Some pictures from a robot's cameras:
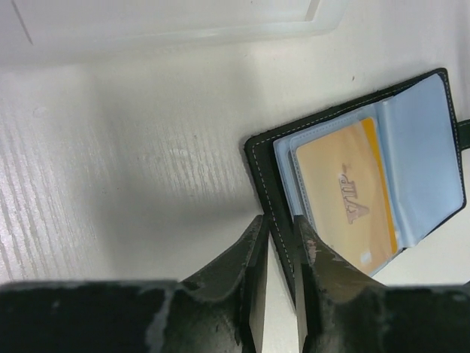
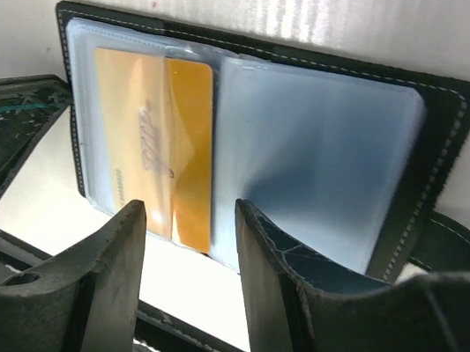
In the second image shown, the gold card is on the left.
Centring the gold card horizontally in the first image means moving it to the left.
